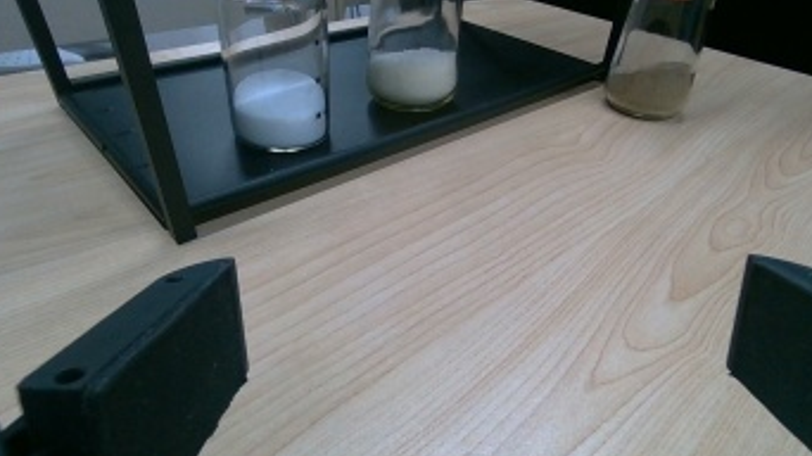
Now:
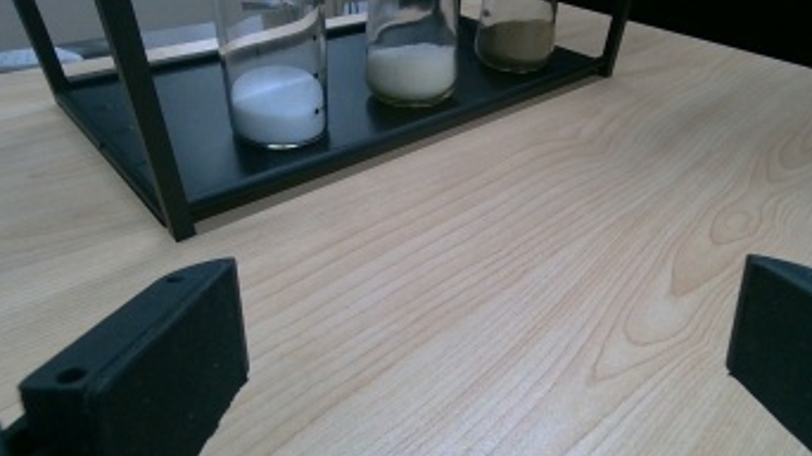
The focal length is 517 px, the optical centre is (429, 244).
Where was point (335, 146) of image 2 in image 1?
[336, 150]
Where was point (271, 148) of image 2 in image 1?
[273, 152]
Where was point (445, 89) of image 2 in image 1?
[445, 94]
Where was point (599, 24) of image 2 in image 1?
[598, 30]
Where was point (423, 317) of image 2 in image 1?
[423, 321]
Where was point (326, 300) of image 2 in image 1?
[326, 304]
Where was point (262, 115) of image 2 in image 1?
[264, 118]
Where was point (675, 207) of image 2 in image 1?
[674, 213]
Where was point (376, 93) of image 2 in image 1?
[377, 98]
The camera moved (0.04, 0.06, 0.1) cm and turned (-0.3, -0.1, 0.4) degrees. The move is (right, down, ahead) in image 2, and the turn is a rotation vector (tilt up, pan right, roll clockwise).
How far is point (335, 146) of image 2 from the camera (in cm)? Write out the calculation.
In image 1: (336, 150)
Lens distortion: small
With the camera's turn undone = (336, 150) rotated by (0.3, 0.1, -0.4) degrees = (336, 148)
Shift in y = 148 - 146 = 2 px, too small to triangulate
Estimated depth: about 32.0 cm
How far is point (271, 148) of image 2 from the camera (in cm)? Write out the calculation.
In image 1: (273, 152)
Lens distortion: small
With the camera's turn undone = (273, 152) rotated by (0.3, 0.1, -0.4) degrees = (273, 150)
Shift in x = 273 - 271 = 2 px, too small to triangulate
Estimated depth: about 31.3 cm
